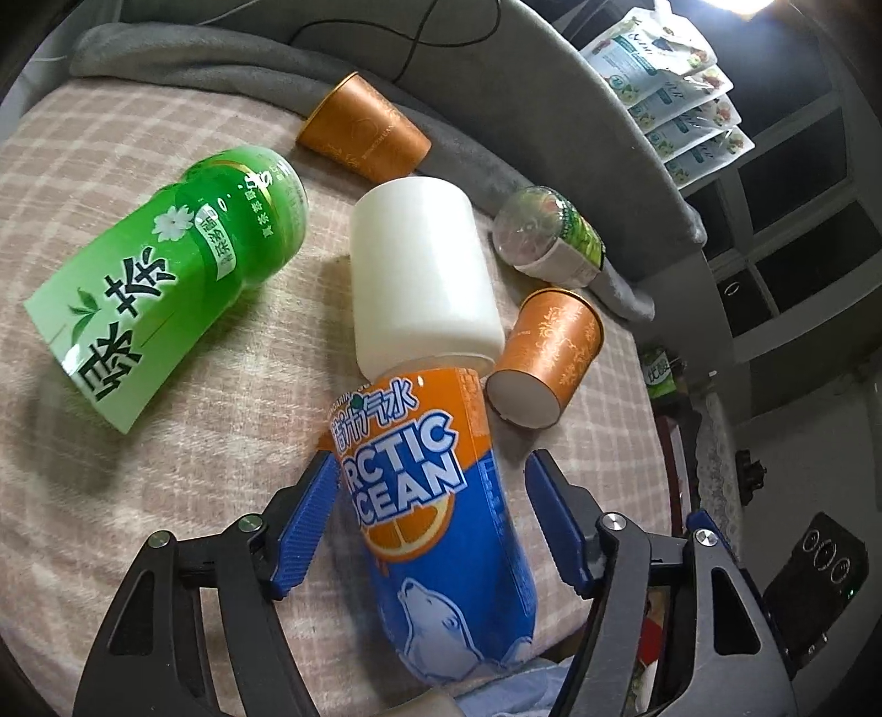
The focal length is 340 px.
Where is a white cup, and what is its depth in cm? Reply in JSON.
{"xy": [424, 304], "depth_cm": 13.5}
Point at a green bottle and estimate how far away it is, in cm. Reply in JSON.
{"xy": [154, 302], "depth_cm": 7.3}
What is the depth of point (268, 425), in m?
0.134
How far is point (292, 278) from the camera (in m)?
0.169
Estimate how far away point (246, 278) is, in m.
0.113
